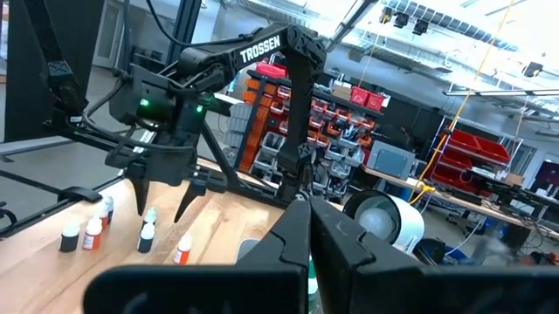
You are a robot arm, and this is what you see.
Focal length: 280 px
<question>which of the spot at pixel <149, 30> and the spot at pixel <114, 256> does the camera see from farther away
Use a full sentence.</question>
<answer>Out of the spot at pixel <149, 30> and the spot at pixel <114, 256>, the one further from the camera is the spot at pixel <149, 30>.</answer>
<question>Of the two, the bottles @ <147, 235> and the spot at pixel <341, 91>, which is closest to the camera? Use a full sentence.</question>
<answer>Out of the bottles @ <147, 235> and the spot at pixel <341, 91>, closest to the camera is the bottles @ <147, 235>.</answer>
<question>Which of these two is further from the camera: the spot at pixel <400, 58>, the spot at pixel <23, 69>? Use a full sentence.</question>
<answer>Of the spot at pixel <400, 58> and the spot at pixel <23, 69>, the one sitting further away is the spot at pixel <400, 58>.</answer>
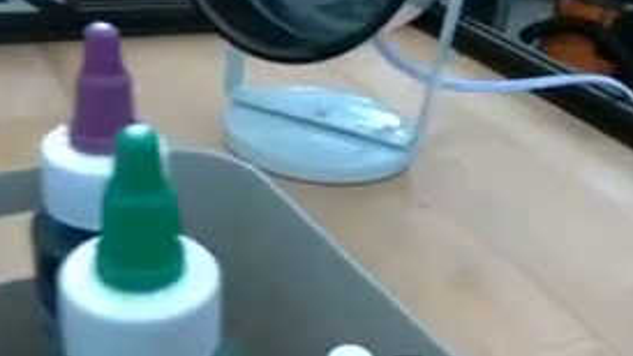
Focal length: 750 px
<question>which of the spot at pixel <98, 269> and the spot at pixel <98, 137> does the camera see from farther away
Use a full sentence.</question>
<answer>Out of the spot at pixel <98, 269> and the spot at pixel <98, 137>, the one further from the camera is the spot at pixel <98, 137>.</answer>
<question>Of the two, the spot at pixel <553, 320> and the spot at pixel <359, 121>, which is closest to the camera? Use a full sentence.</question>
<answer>Out of the spot at pixel <553, 320> and the spot at pixel <359, 121>, closest to the camera is the spot at pixel <553, 320>.</answer>
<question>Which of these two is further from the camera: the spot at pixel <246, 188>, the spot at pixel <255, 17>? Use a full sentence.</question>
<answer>Of the spot at pixel <246, 188> and the spot at pixel <255, 17>, the one sitting further away is the spot at pixel <255, 17>.</answer>
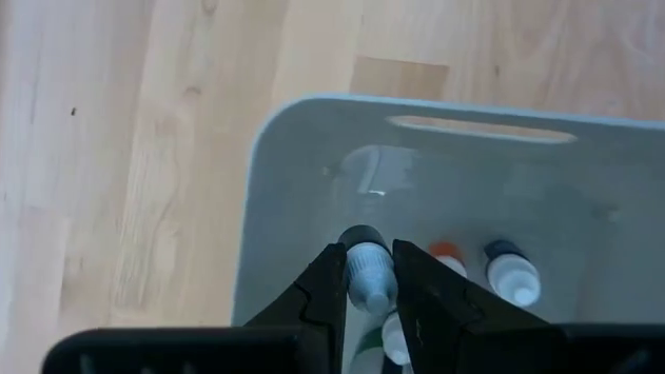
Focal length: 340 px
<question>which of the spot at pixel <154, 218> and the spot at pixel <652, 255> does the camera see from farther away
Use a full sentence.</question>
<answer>Out of the spot at pixel <154, 218> and the spot at pixel <652, 255>, the one further from the camera is the spot at pixel <154, 218>.</answer>
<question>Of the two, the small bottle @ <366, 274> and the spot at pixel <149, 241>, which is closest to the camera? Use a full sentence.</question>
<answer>Out of the small bottle @ <366, 274> and the spot at pixel <149, 241>, closest to the camera is the small bottle @ <366, 274>.</answer>
